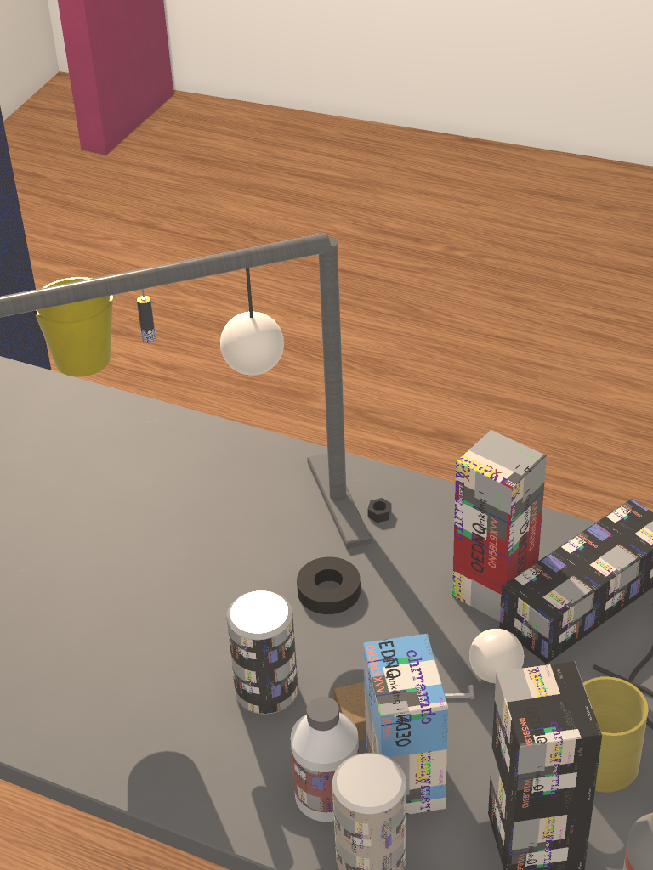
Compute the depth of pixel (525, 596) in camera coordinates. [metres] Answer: 1.58 metres
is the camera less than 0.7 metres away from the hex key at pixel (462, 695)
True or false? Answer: False
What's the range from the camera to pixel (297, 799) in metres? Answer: 1.46 metres
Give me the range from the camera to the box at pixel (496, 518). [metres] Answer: 1.55 metres
